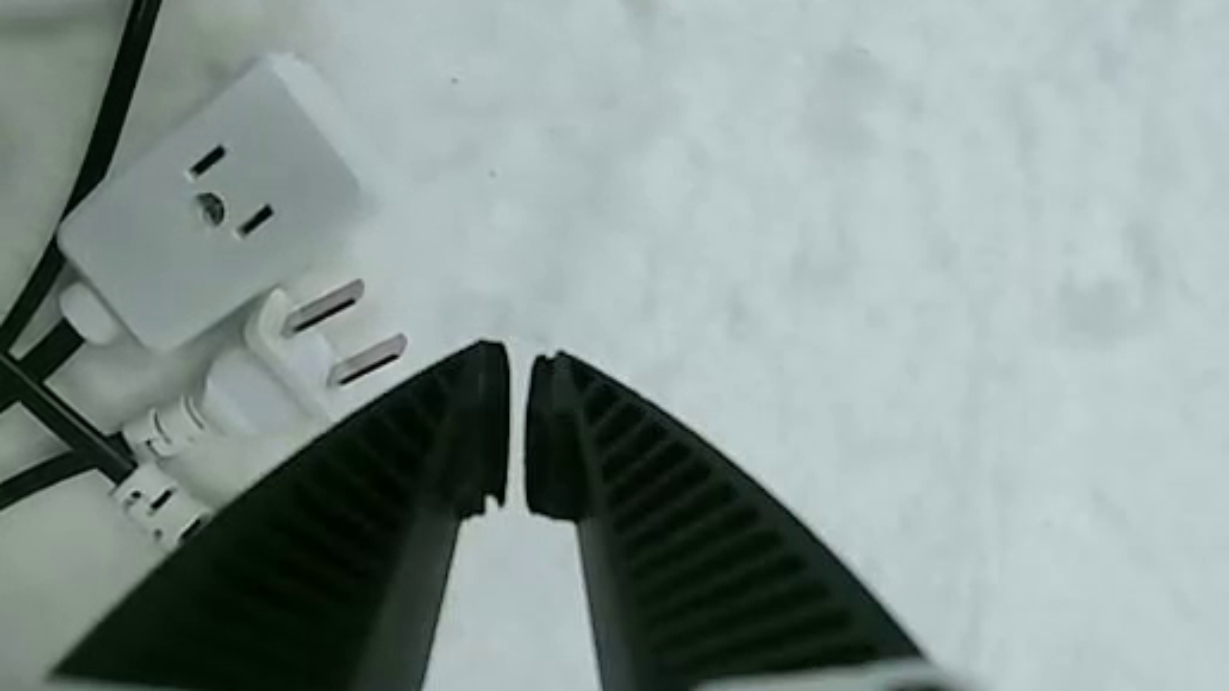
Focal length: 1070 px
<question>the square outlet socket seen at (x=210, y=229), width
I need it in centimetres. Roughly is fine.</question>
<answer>3 centimetres</answer>
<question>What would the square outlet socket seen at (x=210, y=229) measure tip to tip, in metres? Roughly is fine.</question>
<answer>0.05 metres</answer>
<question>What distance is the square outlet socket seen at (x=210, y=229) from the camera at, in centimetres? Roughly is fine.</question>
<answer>17 centimetres</answer>
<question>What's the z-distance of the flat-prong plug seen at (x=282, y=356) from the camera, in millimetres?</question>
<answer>180 millimetres</answer>
